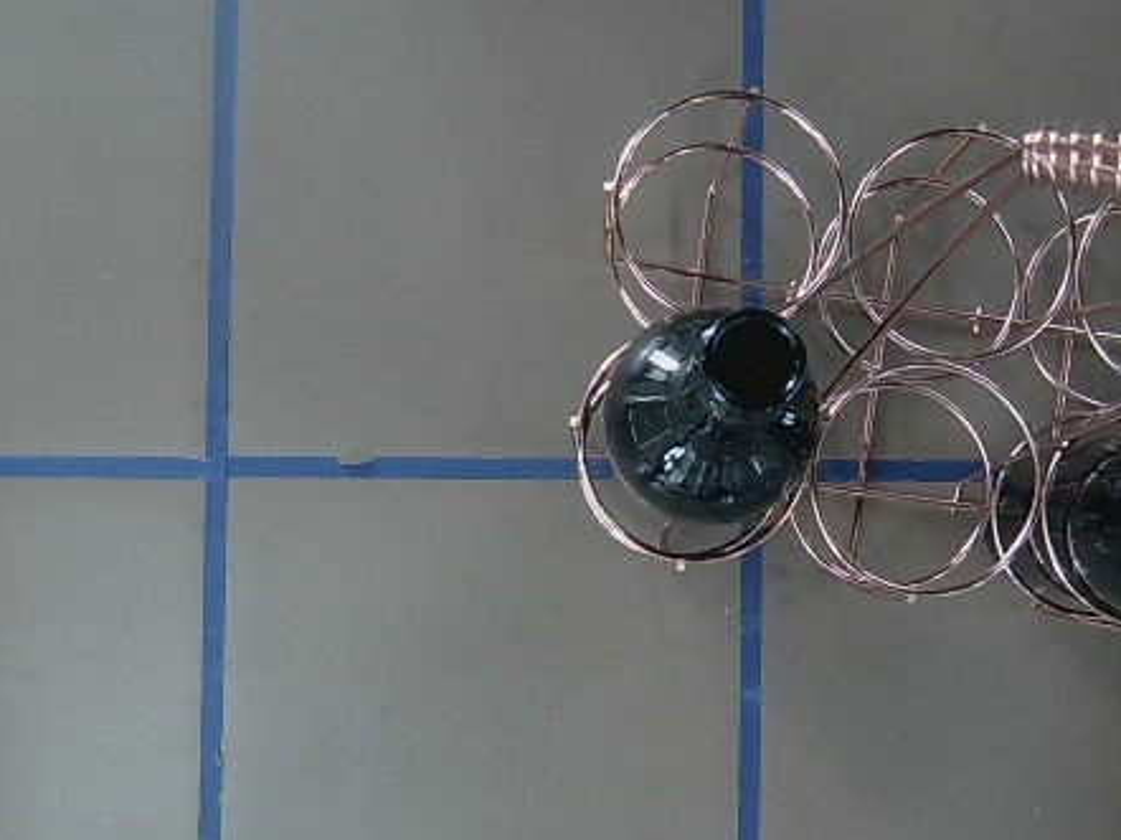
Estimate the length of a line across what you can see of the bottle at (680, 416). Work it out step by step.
Real size ≈ 6.9 cm
Edge pixels: (604, 416), (817, 416)
Size in the image = 817 - 604 = 213 px
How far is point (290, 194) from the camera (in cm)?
53.4
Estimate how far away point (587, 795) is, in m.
0.535
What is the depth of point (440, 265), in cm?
53.6
